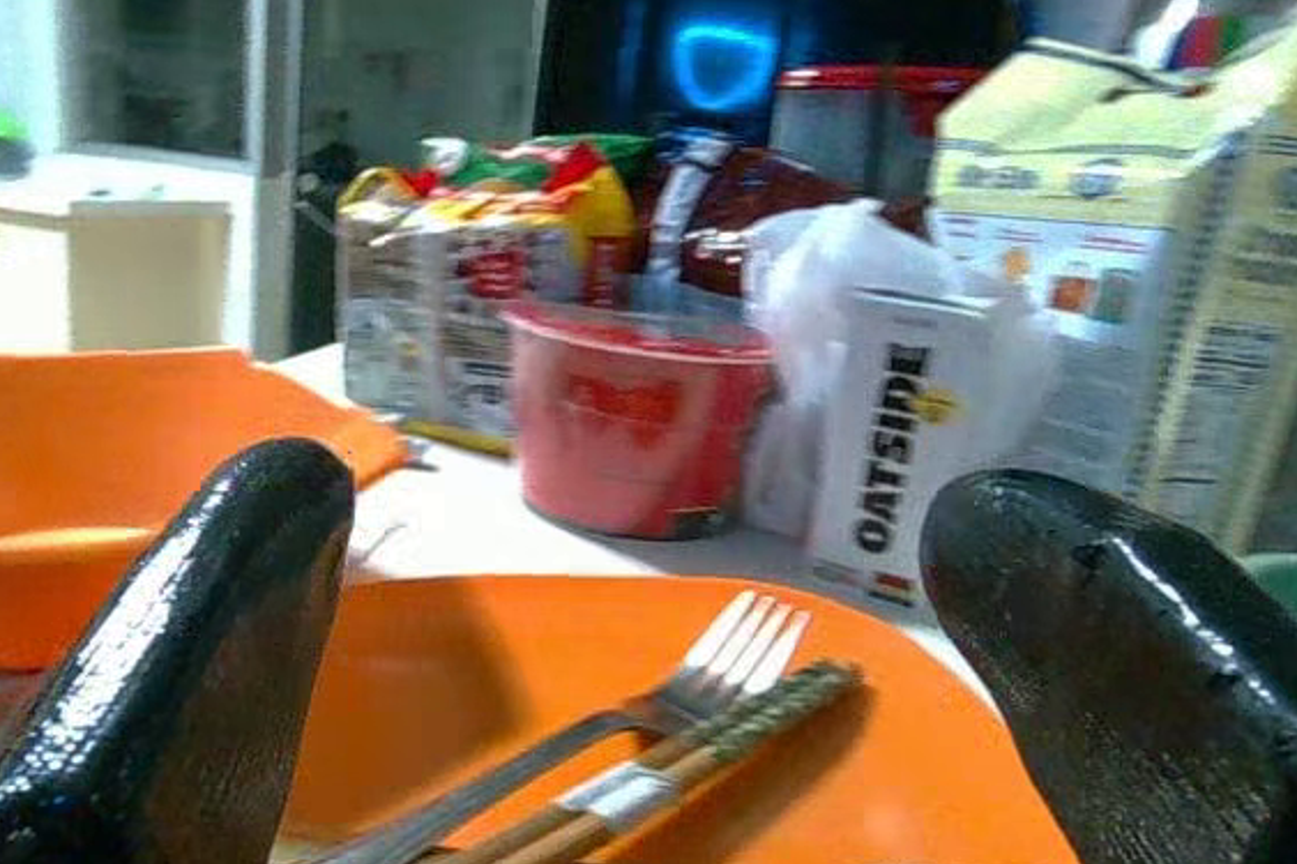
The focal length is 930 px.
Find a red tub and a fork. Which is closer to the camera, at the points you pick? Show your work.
Red tub: at (639, 406), depth ~ 37.2 cm
Fork: at (740, 655), depth ~ 26.1 cm
Comparison: 26.1 < 37.2
Closer to the camera: fork
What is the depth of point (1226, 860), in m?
0.063
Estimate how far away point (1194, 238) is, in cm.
32.5
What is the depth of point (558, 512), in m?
0.405
